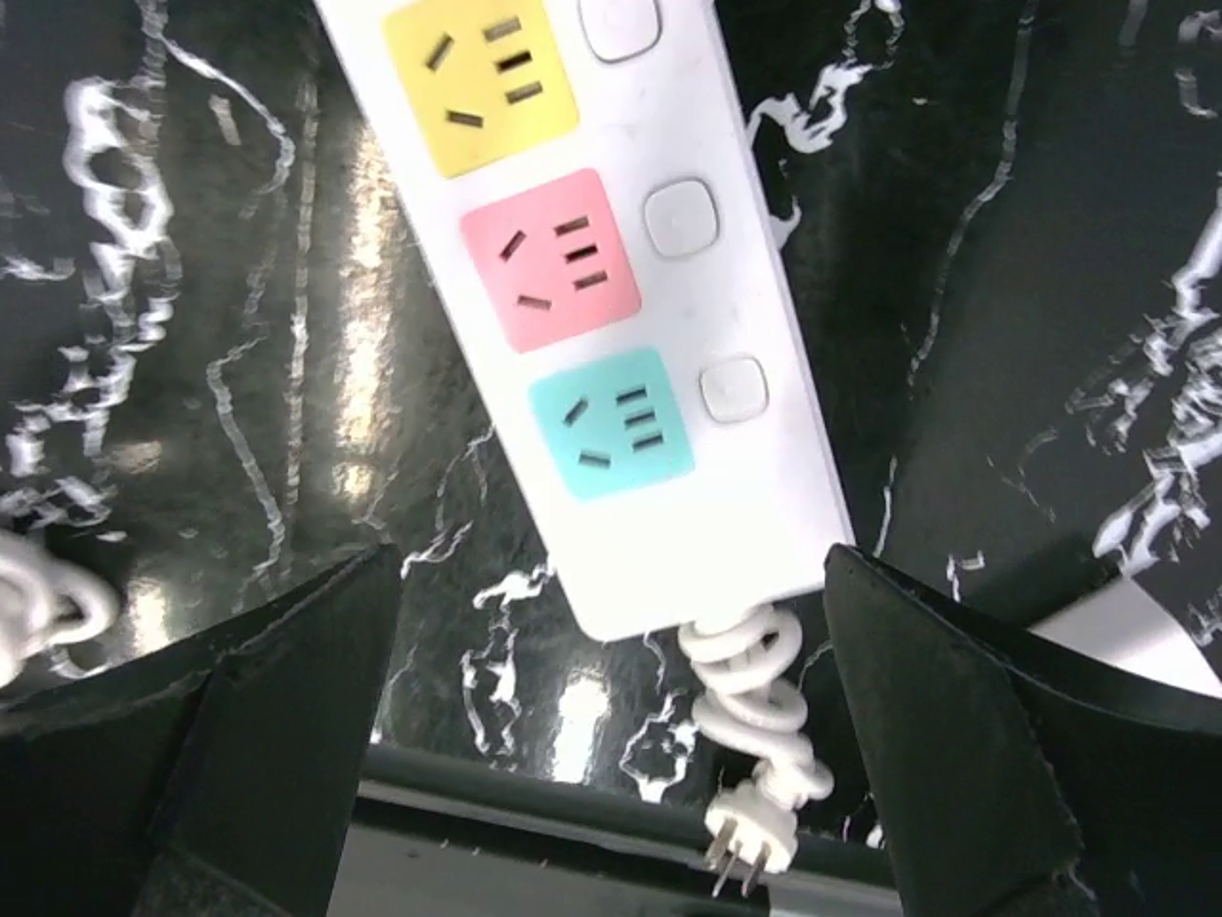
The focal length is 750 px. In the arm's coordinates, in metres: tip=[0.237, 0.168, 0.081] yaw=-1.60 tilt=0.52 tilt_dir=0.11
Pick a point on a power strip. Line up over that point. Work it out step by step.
Power strip: pixel (592, 287)
Where the gripper would land: (626, 481)
Error right in the image ≈ -0.006 m
Error up in the image ≈ 0.049 m
Image right, in the arm's axes = (cos(yaw), sin(yaw)) = (cos(-1.60), sin(-1.60)) = (-0.029, -1.000)
Image up, in the arm's axes = (-sin(yaw), cos(yaw)) = (1.000, -0.029)
Move = error right · image right + error up · image up = -0.006 · (-0.029, -1.000) + 0.049 · (1.000, -0.029) = (0.049, 0.005) m
New position = tip + move = (0.237, 0.168) + (0.049, 0.005) = (0.286, 0.173) m
Distance to move = √(0.049² + 0.005²) = 0.049 m
Lined up to begin with (within 0.02 m)? 0.049 ≥ 0.02, so no
